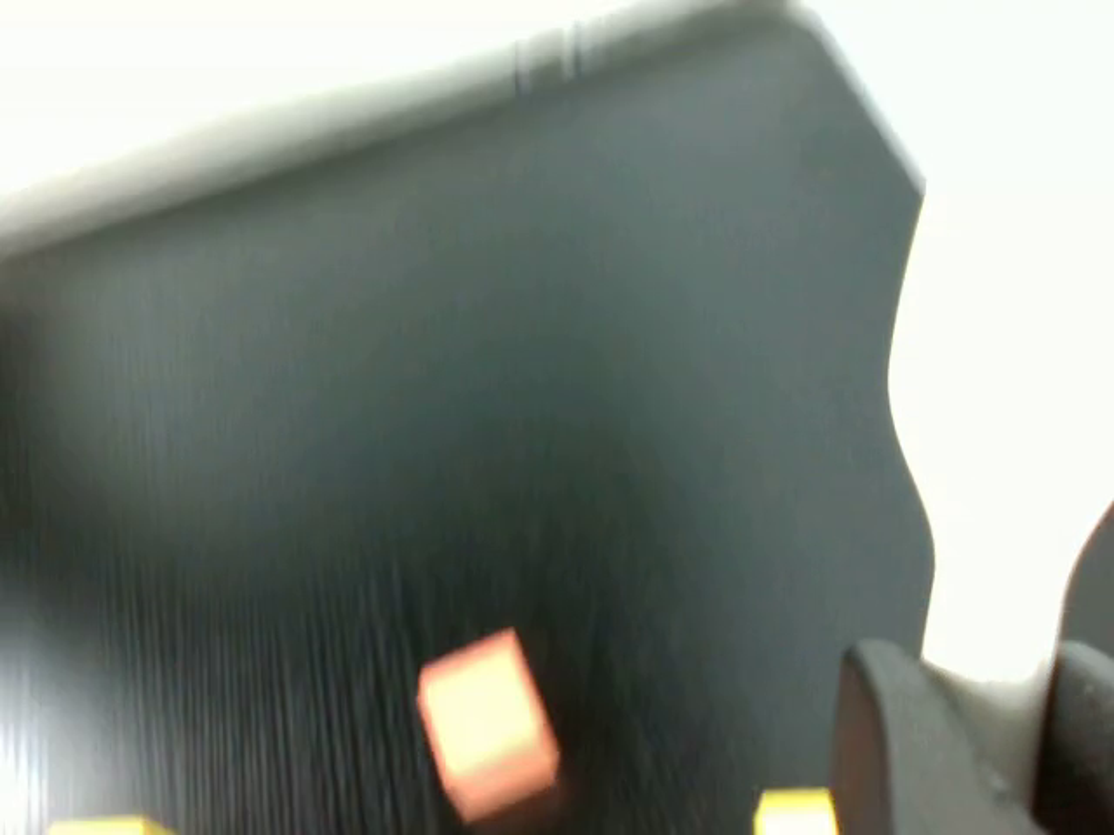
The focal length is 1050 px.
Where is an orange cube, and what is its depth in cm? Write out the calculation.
Position in the image: (493, 743)
Edge pixels: (432, 748), (541, 707)
Span in the image = sqrt((541 - 432)^2 + (748 - 707)^2) = 116 px
Real span: about 4.1 cm
Depth = focal length * real span / span in the image = 1050 * 4.1 / 116 = 37.1 cm
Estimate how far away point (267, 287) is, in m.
0.551
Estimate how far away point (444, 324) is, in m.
0.521
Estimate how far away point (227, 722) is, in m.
0.422
